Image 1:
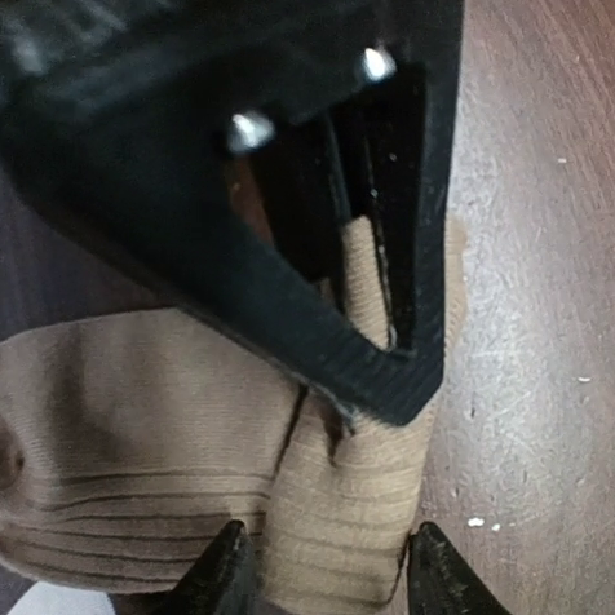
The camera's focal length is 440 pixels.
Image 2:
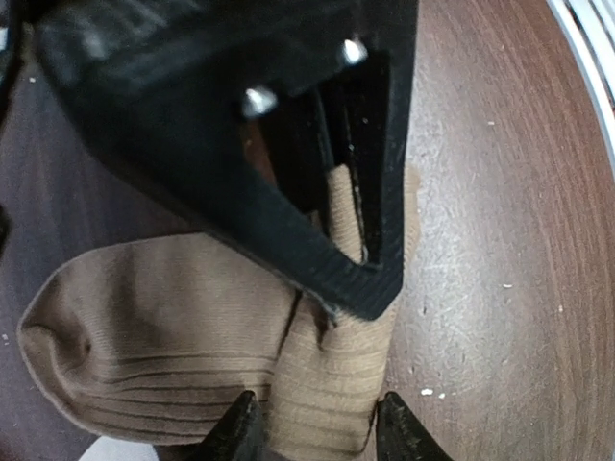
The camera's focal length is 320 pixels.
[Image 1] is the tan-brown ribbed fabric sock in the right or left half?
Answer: left
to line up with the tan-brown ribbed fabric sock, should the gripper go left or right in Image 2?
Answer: left
